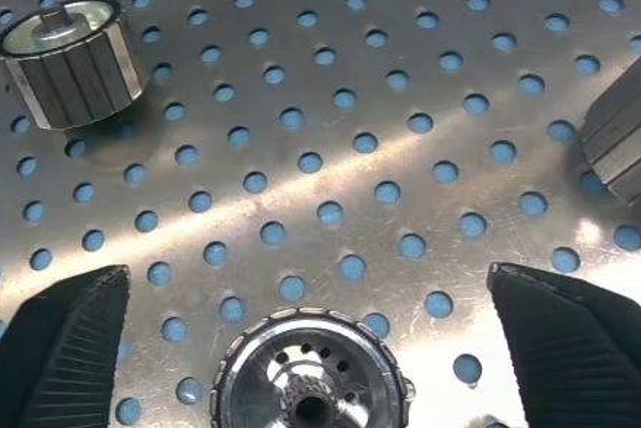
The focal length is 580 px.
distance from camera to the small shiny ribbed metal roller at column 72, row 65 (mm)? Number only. 184
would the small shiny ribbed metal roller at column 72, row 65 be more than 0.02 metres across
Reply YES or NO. YES
